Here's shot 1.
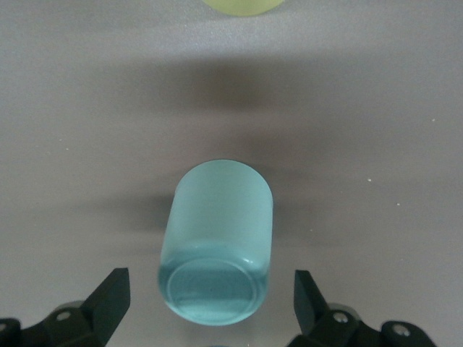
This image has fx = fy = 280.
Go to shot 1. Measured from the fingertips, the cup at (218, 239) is 45 millimetres away.
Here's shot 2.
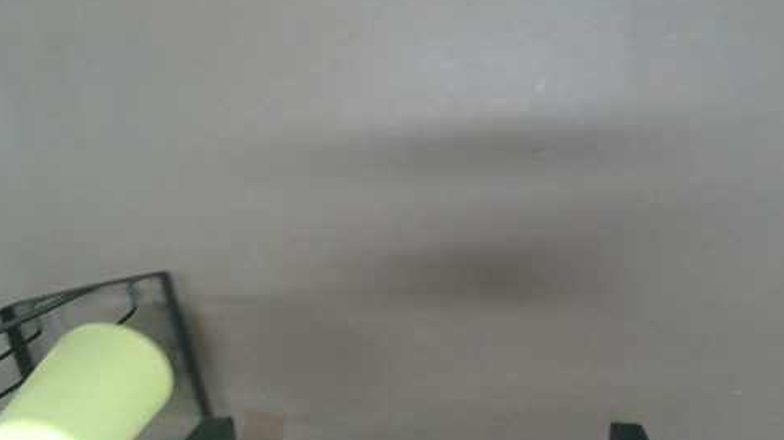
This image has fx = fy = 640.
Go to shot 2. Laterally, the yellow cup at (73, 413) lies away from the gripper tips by 197 millimetres left.
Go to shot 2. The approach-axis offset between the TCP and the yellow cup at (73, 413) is 162 millimetres.
